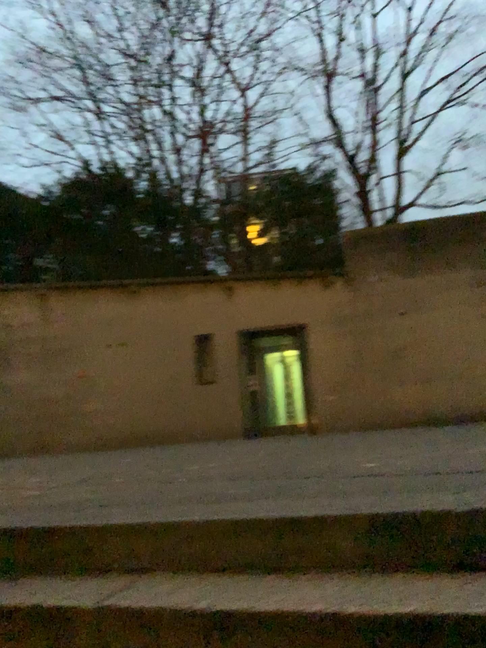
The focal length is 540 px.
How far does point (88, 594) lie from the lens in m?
1.58

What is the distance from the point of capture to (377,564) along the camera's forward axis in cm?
155

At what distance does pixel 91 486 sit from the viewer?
393 centimetres

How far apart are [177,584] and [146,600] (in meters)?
0.09

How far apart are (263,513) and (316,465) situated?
234cm

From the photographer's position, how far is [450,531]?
1.55 m

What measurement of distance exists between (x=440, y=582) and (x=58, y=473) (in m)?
3.70

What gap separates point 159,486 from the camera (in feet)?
11.5

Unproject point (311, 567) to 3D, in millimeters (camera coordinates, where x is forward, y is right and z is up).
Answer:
(1611, 207, -744)

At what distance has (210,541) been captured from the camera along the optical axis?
1.75 meters

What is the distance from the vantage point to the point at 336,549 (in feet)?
5.24

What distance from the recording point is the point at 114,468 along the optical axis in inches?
178

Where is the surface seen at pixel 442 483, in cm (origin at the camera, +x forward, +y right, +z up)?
(176, 65, -54)

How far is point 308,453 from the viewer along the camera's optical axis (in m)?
4.34

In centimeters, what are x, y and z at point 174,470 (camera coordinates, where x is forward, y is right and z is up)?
(409, -51, -116)
